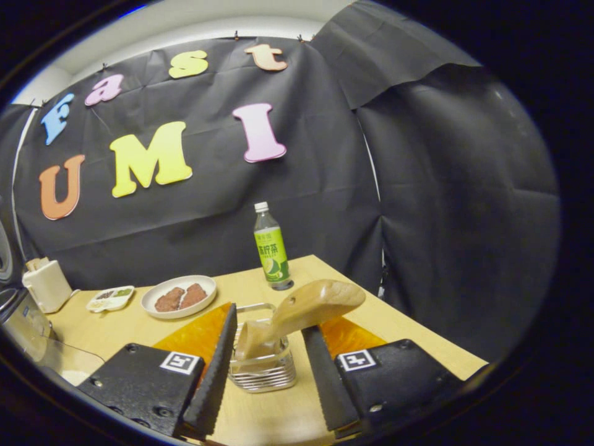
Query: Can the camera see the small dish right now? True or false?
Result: True.
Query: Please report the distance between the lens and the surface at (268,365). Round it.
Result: Approximately 14 centimetres.
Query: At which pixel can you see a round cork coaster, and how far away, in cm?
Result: No round cork coaster visible.
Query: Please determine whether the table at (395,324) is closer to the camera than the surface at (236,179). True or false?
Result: True.
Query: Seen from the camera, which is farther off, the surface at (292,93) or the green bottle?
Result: The surface at (292,93).
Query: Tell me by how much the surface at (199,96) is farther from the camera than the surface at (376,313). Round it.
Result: Approximately 33 centimetres.
